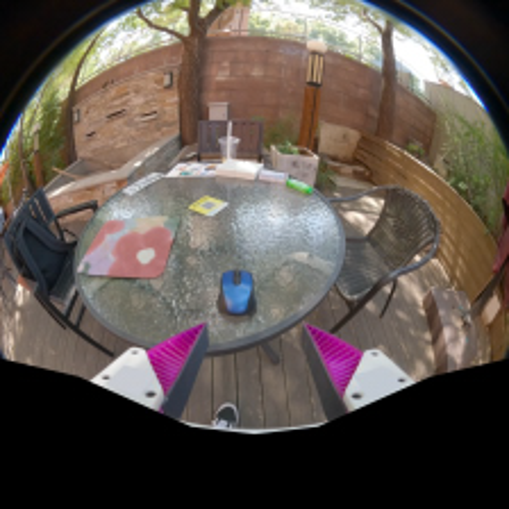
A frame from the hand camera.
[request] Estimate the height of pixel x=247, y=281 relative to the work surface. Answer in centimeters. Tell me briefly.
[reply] It's 3.1 centimetres up.
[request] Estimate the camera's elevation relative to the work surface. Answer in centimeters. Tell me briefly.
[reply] The camera is at 29.6 centimetres.
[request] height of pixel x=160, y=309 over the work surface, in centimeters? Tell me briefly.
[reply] It's 0.0 centimetres up.
